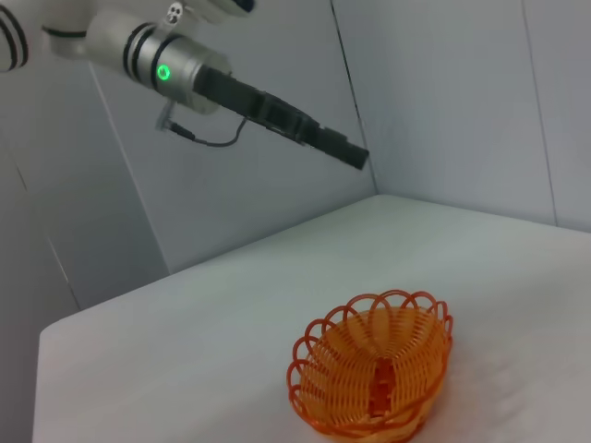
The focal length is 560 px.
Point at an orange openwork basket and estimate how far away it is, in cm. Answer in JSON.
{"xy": [366, 385], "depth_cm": 44.4}
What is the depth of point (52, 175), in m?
1.028
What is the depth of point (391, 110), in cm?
87.5
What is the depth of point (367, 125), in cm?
95.6
